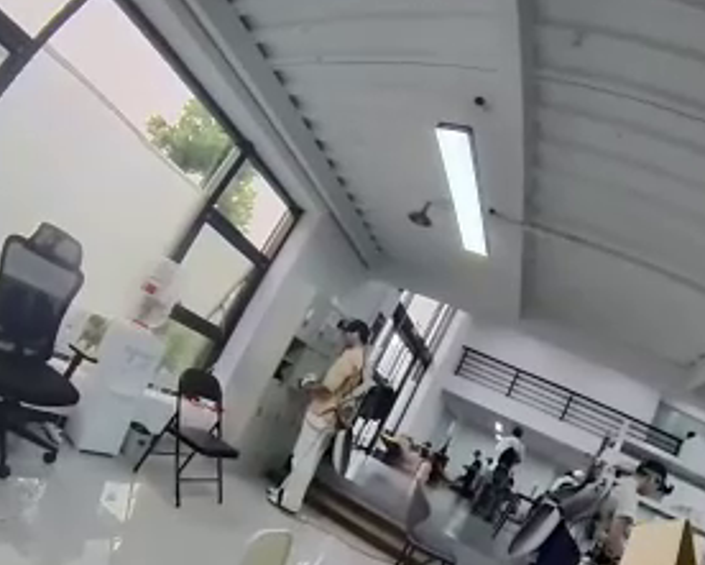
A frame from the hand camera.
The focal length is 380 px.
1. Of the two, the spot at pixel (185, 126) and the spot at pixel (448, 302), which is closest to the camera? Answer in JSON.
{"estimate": "spot at pixel (185, 126)"}
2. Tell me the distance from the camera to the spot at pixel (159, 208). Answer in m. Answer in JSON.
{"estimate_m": 2.81}
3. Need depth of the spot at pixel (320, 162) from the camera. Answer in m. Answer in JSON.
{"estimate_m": 3.43}
